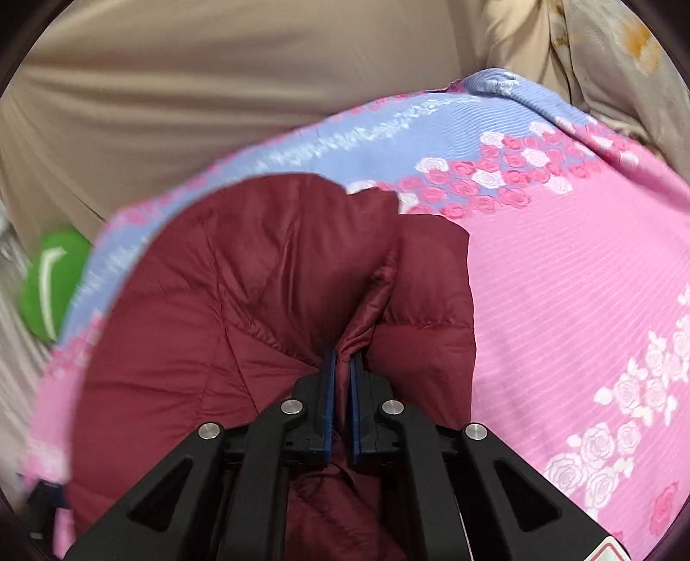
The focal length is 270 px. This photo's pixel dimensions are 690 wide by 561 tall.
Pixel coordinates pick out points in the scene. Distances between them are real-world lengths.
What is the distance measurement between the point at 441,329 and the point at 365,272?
0.042m

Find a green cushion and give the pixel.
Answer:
[52,281]

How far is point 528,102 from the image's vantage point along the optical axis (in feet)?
0.840

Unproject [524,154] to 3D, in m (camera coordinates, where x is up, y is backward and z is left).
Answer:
(0.165, -0.239, -0.216)

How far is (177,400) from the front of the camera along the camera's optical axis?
101 mm

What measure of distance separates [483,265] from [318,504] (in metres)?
0.181

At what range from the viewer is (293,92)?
39.0 cm

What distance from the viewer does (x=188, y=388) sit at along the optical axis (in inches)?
4.11

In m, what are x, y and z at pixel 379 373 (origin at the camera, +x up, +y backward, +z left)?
(-0.033, -0.102, -0.013)

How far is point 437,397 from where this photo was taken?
8.7cm

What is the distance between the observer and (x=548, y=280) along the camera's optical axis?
0.150 meters

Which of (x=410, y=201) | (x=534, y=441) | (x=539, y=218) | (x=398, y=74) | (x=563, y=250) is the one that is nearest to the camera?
(x=534, y=441)

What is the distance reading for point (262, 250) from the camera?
0.129 metres

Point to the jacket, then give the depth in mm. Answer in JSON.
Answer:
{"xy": [237, 302], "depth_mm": 125}

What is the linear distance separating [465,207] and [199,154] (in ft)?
1.714

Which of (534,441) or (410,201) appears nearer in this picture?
(534,441)

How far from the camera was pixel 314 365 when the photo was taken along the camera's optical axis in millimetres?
121

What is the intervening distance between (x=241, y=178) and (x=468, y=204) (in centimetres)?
34.8

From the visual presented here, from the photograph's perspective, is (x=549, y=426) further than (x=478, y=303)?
No
